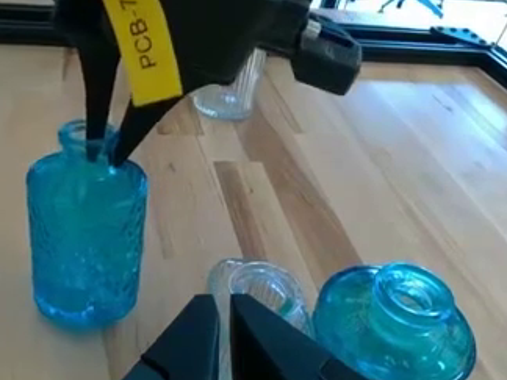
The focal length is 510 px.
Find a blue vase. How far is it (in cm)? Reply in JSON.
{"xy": [86, 196], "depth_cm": 24.7}
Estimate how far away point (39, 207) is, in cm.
25.1
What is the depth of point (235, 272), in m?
0.249
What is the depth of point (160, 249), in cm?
35.5
